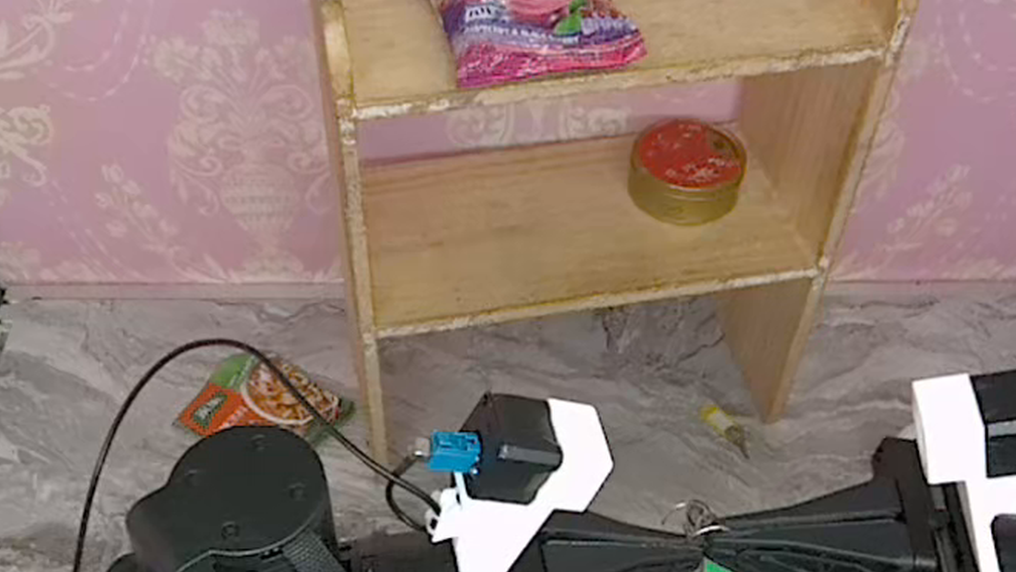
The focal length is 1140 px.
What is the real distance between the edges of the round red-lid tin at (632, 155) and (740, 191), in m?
0.098
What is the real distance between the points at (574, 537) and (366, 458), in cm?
10.5
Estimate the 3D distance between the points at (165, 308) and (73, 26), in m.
0.309
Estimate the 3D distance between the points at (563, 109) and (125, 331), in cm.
51.2
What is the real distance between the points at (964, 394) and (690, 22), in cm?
46.8
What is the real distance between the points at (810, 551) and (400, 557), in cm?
17.1
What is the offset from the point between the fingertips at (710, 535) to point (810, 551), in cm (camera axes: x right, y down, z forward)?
3.8, 0.4, -1.7
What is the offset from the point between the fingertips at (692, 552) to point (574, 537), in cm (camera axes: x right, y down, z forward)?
-5.4, -1.0, -2.4
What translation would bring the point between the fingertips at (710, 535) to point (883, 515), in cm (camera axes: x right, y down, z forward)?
6.8, -1.1, -1.9
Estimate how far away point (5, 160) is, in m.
1.151
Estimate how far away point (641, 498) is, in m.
1.061
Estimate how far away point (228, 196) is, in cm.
119.0
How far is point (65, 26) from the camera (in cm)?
103.4
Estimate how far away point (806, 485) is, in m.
1.076
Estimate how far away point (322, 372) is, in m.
1.164
